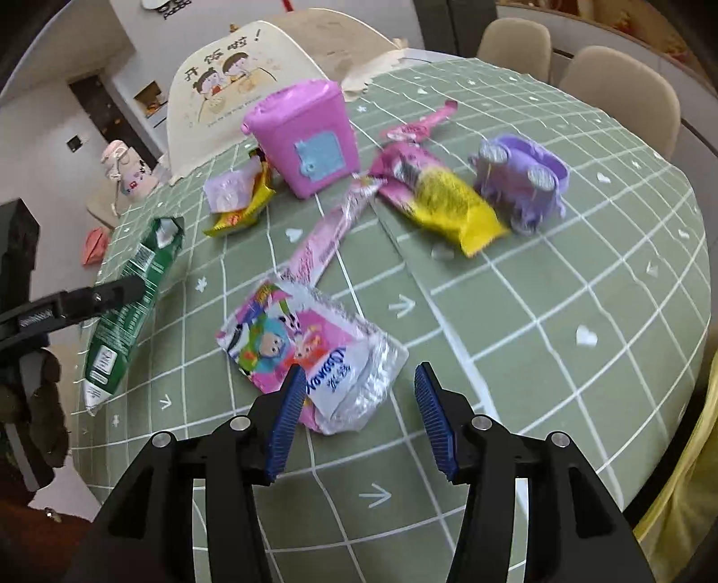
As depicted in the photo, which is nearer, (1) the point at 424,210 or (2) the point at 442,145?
(1) the point at 424,210

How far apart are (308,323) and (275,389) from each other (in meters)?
0.044

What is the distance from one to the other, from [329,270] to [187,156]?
46.2cm

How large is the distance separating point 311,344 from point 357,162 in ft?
0.584

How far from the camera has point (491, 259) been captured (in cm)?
16.4

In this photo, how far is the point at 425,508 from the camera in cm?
10.5

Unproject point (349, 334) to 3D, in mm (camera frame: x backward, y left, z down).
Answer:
(-153, 5, 18)

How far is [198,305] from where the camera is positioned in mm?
216

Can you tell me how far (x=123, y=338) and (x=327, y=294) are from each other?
0.157 metres

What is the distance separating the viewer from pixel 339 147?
21.4 centimetres

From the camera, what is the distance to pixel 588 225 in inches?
6.01

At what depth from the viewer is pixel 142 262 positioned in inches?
6.18

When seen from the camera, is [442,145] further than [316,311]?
Yes

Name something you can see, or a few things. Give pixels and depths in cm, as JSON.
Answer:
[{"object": "yellow wrapper", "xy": [242, 215], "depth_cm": 23.3}, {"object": "closed pink toy bin", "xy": [305, 139], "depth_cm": 19.3}, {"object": "crumpled pink tissue packet", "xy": [310, 350], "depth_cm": 15.3}, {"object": "yellow-and-pink snack bag", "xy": [440, 197], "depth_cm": 17.0}, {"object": "purple toy car", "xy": [521, 180], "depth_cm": 14.0}, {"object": "pale purple pouch", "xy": [227, 193], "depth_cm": 25.1}]

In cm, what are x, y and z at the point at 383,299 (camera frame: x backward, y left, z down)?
(-17.0, -1.5, -0.1)

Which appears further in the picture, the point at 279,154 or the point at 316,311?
the point at 279,154

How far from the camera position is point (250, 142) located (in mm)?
384

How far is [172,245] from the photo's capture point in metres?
0.170
